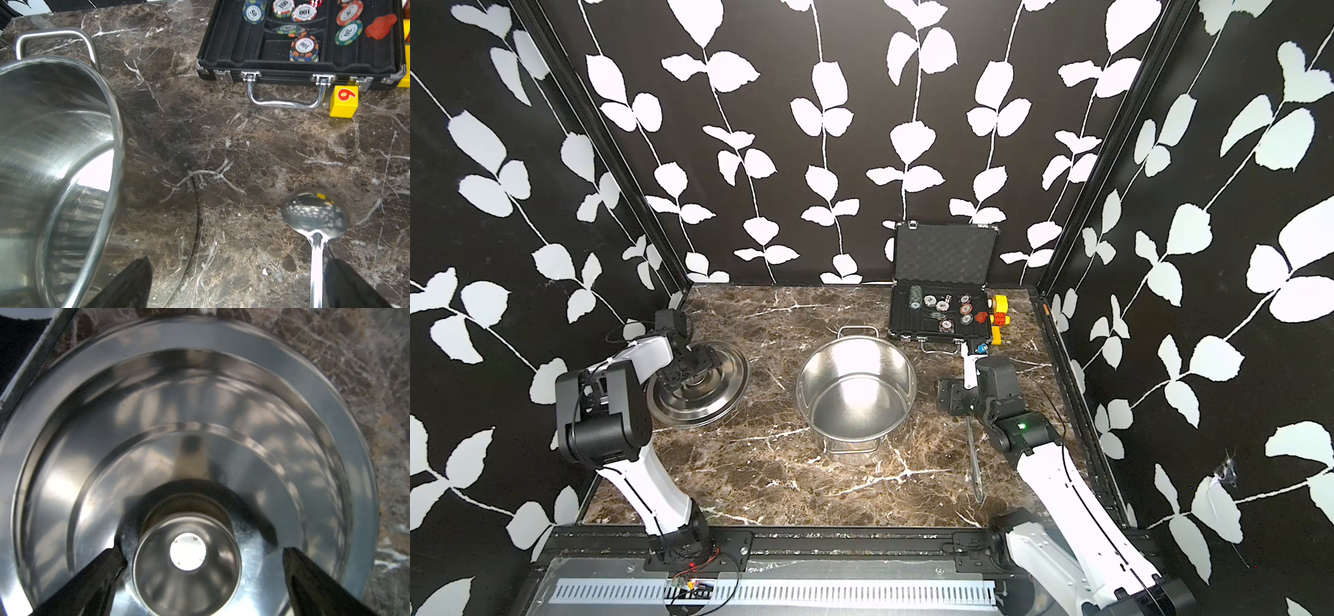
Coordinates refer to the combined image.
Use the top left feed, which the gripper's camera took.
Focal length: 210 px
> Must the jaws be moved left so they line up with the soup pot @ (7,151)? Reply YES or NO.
YES.
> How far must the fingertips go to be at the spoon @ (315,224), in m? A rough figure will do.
~0.15 metres.
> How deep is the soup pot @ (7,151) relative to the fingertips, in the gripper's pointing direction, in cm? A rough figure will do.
~15 centimetres.
